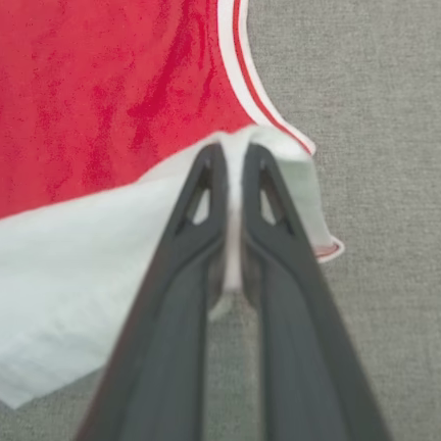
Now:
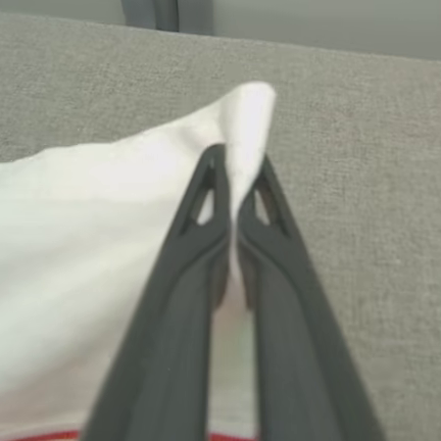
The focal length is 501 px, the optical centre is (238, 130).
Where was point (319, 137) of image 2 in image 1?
out of view
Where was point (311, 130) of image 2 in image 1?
out of view
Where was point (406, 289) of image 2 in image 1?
out of view
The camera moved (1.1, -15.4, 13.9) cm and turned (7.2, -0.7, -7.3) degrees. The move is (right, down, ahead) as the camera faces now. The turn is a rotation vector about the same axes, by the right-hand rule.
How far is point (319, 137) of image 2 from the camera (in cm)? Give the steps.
Same point in image 1: out of view, so can't triangulate
Estimated depth ≈ 22.7 cm
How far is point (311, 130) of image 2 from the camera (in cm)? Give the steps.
Same point in image 1: out of view, so can't triangulate
Estimated depth ≈ 23.0 cm
